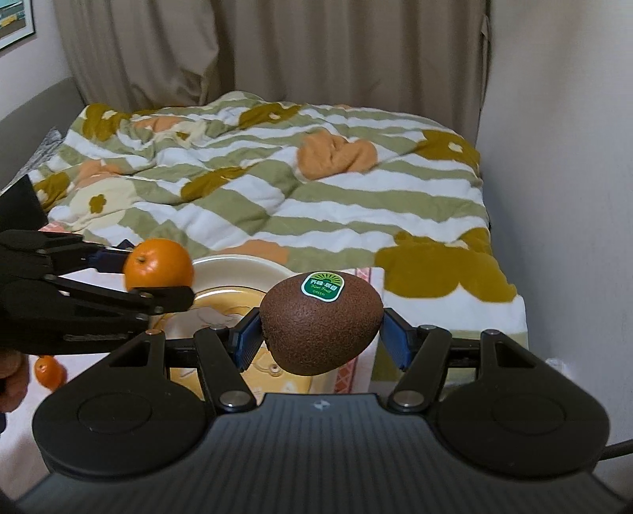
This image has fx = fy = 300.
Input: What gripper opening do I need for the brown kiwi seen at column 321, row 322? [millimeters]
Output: 54mm.
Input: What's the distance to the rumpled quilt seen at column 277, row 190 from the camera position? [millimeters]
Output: 686mm.
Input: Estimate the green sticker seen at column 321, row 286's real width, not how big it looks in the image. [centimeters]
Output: 1.7cm.
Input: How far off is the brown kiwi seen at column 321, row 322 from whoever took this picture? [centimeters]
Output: 11.4cm.
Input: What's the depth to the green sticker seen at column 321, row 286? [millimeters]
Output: 125mm.
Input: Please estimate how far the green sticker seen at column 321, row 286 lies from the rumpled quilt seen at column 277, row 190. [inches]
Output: 23.2in.
